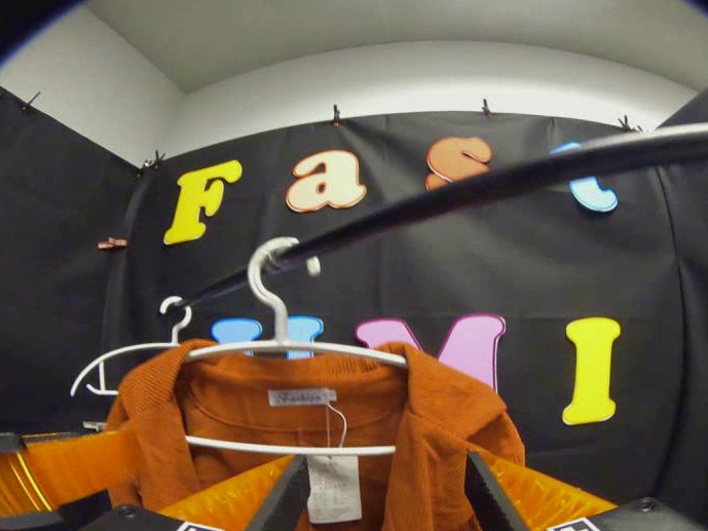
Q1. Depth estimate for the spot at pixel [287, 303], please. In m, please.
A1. 0.792 metres

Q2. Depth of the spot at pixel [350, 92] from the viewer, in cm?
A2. 144.7 centimetres

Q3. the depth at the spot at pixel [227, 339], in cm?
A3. 77.2 centimetres

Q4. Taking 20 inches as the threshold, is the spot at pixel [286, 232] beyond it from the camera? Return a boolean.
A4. true

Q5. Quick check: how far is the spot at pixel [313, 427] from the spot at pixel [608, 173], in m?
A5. 0.281 metres

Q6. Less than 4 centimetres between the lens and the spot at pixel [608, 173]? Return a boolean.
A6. false

